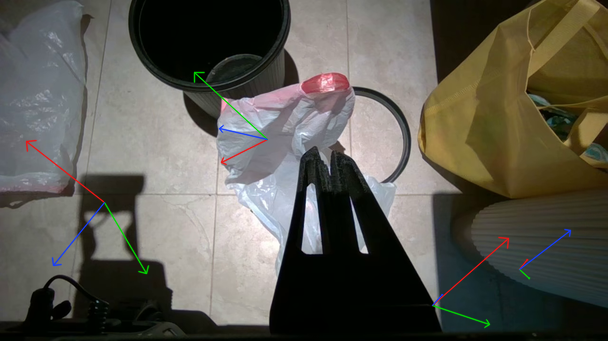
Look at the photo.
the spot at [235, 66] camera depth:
29.0 inches
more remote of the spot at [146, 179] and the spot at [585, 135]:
the spot at [146, 179]
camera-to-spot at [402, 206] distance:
26.6 inches
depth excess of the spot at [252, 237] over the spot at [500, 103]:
6.9 inches
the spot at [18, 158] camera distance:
25.1 inches
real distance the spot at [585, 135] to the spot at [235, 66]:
26.0 inches
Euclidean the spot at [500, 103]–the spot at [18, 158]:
36.6 inches
